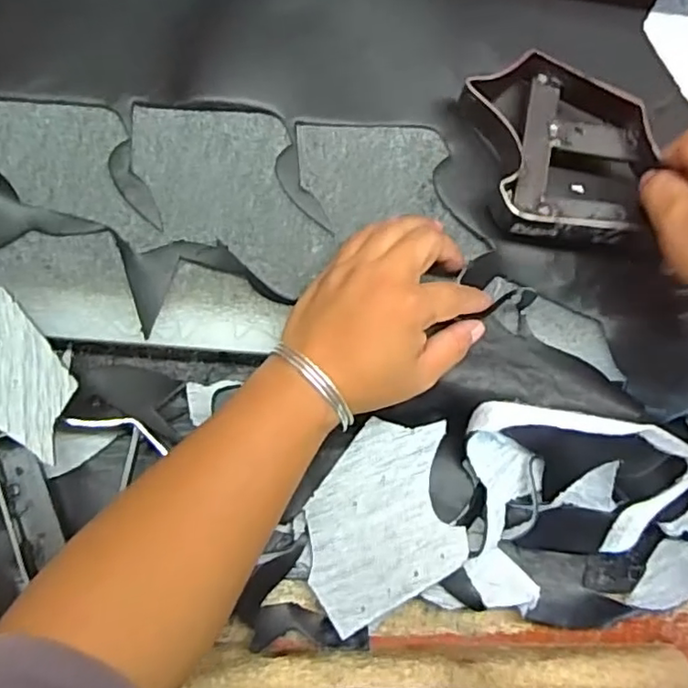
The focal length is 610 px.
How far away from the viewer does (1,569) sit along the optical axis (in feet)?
1.21

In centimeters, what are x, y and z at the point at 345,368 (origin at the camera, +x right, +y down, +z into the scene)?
(0.1, 1.3, 33.6)

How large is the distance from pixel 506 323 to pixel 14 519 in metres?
0.33

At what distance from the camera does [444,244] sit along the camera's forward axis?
37.1cm

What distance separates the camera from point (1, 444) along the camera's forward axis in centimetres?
36.4

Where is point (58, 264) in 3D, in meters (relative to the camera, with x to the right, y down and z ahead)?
(-0.177, -0.049, 0.376)

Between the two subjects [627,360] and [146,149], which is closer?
[146,149]

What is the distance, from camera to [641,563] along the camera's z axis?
0.42 m

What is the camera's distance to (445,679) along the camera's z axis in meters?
0.37

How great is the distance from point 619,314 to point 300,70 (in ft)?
0.90

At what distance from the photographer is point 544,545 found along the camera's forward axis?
1.316 ft

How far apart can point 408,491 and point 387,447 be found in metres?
0.03

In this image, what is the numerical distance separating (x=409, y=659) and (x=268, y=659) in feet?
0.29

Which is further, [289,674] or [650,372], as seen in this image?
[650,372]

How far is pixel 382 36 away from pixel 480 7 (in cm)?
7.1

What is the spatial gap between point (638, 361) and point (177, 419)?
321 mm

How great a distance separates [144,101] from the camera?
1.271ft

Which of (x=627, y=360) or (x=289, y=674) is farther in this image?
(x=627, y=360)

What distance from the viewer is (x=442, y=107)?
40.8cm

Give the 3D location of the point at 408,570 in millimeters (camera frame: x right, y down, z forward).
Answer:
(40, 142, 381)

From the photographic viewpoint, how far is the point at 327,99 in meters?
0.40
